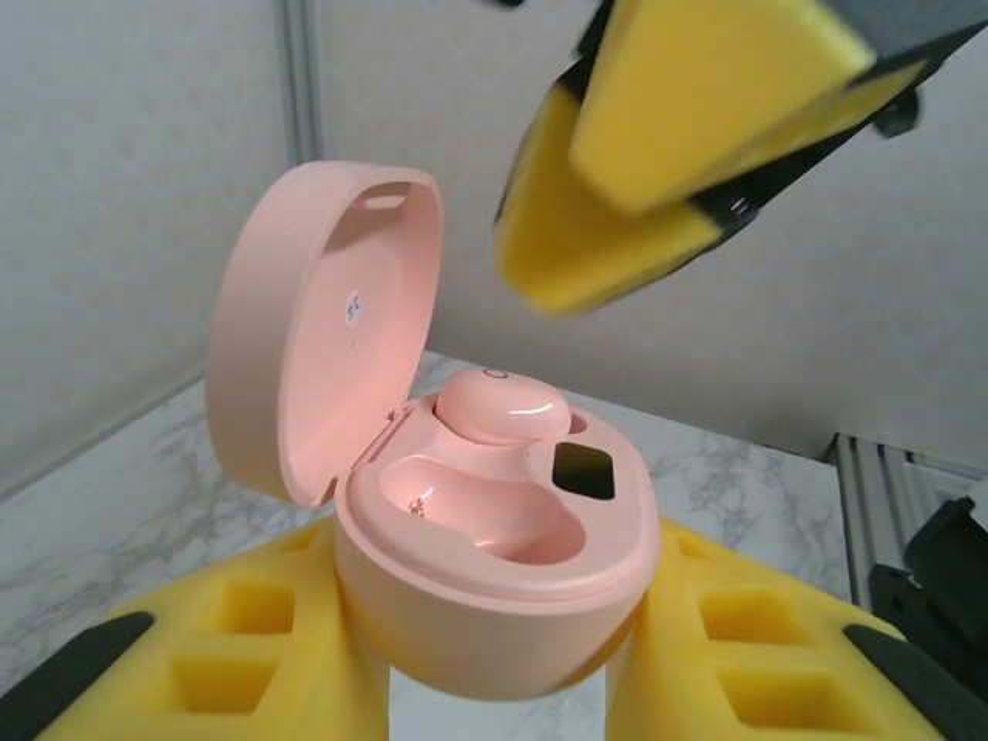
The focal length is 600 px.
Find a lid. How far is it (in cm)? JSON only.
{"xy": [328, 294], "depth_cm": 8.0}
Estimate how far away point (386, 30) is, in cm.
69.6
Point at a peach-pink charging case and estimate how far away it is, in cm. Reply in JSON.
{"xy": [499, 595], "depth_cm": 5.7}
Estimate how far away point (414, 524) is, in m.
0.064
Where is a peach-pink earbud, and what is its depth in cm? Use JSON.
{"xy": [491, 408], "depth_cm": 8.8}
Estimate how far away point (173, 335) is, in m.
0.697
